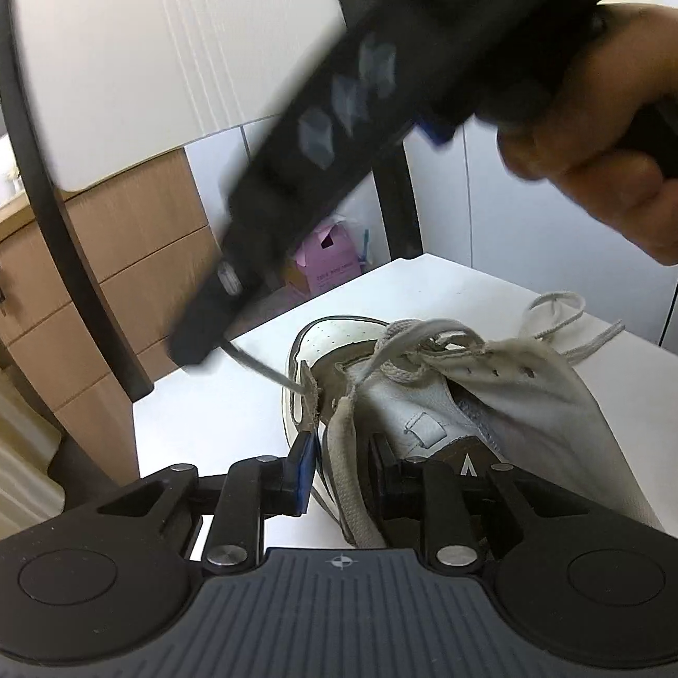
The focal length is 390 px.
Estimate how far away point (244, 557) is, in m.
0.06
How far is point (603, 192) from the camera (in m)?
0.09
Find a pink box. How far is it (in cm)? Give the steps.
Position in the image: (324, 259)
Edge pixels: (296, 270), (352, 244)
Apparent span = √((352 - 296)² + (270 - 244)²) = 62 px
True span ≈ 13.5 cm
Depth = focal length × true span / apparent span = 390 × 13.5 / 62 = 84.9 cm
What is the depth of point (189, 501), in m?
0.08
